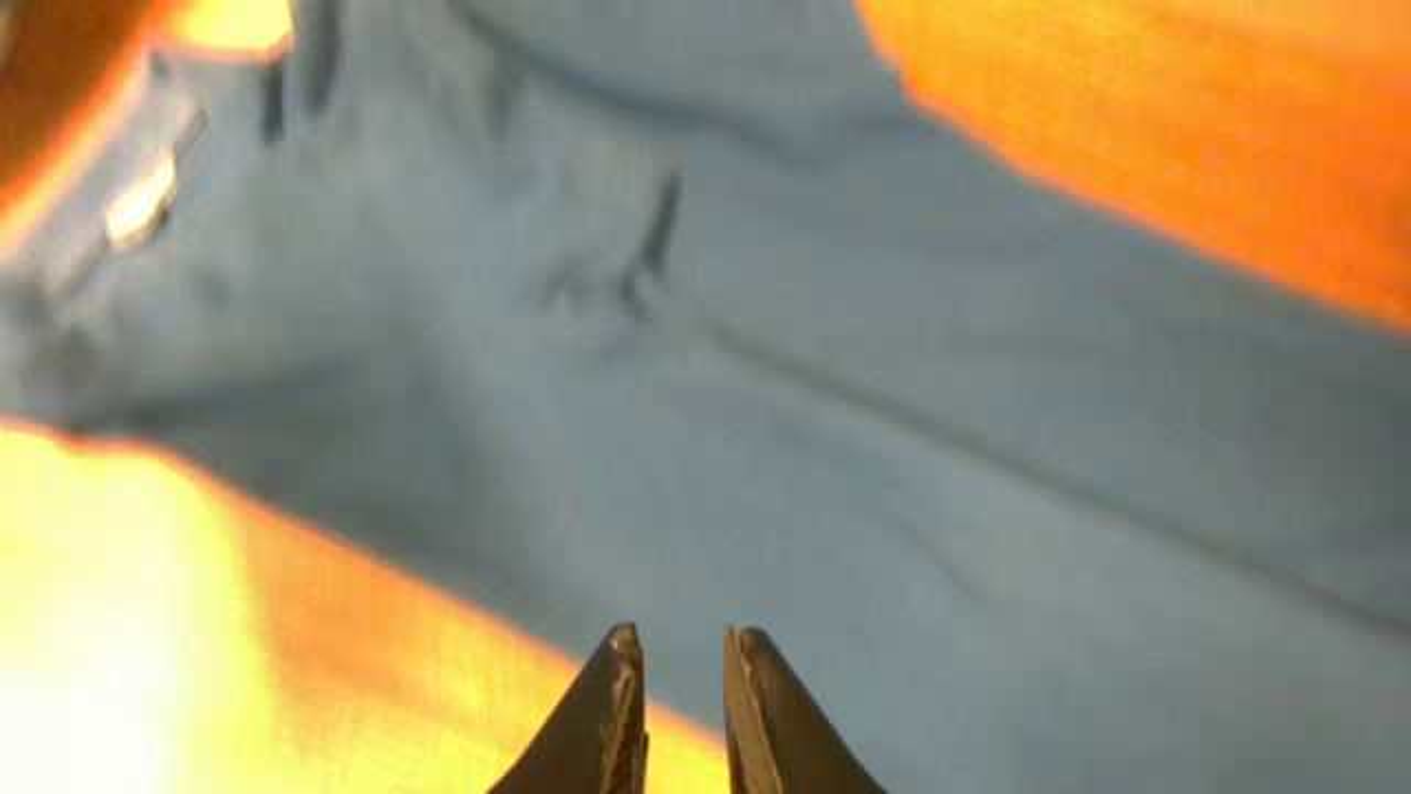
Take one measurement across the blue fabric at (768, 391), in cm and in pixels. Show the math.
True span ~ 31.0 cm
Edges: (649, 662), (901, 93)
Span in pixels = sqrt((901 - 649)**2 + (662 - 93)**2) = 622 px
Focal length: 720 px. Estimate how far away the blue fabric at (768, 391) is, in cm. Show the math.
Depth = focal length * true span / span in pixels = 720 * 31.0 / 622 = 35.9 cm
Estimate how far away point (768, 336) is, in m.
0.348
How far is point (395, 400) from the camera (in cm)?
34.2
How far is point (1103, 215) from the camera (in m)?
0.360
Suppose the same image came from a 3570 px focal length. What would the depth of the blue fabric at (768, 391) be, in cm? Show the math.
Depth = focal length * true span / span in pixels = 3570 * 31.0 / 622 = 177.9 cm
